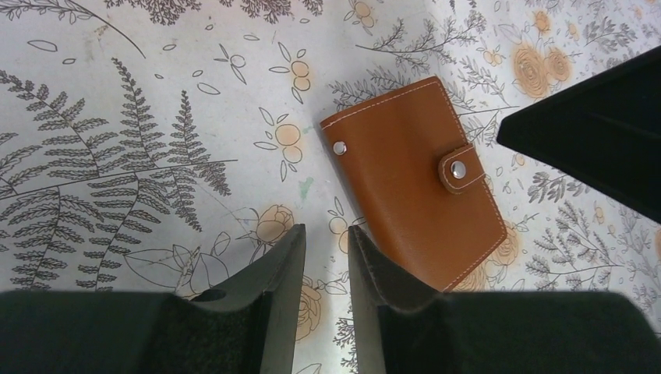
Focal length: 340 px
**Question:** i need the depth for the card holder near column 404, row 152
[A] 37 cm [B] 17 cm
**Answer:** B

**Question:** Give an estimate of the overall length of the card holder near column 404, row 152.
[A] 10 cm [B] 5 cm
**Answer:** A

